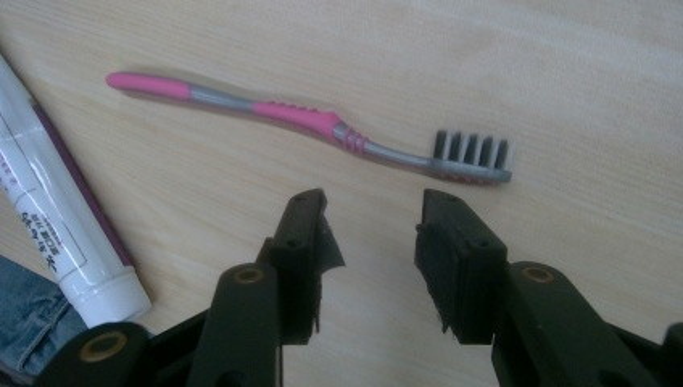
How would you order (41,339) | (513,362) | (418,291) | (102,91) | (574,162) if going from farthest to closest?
(41,339), (102,91), (418,291), (574,162), (513,362)

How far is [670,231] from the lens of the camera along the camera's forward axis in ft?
0.420

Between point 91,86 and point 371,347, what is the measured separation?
190 mm

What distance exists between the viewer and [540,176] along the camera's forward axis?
13.5 cm

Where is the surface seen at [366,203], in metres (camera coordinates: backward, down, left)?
(-0.153, 0.005, -0.011)

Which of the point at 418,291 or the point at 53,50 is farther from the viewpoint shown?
the point at 53,50

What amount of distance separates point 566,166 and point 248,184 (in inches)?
5.24

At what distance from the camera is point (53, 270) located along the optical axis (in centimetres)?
16.4

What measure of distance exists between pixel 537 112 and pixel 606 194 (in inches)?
1.59

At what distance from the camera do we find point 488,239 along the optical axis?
0.072 meters

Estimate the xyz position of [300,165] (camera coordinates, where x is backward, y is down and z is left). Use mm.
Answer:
(-157, -13, 18)

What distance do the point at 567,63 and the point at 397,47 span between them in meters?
0.063

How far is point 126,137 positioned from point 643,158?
22.5cm

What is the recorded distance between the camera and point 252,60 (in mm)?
155

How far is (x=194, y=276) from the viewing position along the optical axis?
7.08 inches

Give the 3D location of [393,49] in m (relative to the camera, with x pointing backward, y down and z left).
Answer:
(-0.141, -0.058, -0.021)

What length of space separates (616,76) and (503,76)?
0.124 feet

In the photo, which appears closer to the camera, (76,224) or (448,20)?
(448,20)

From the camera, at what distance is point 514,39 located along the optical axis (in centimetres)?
13.0

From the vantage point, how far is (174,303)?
18.5cm

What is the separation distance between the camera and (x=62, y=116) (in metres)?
0.184

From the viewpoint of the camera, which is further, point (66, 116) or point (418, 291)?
point (66, 116)

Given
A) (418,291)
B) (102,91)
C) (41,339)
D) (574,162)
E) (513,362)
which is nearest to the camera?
(513,362)
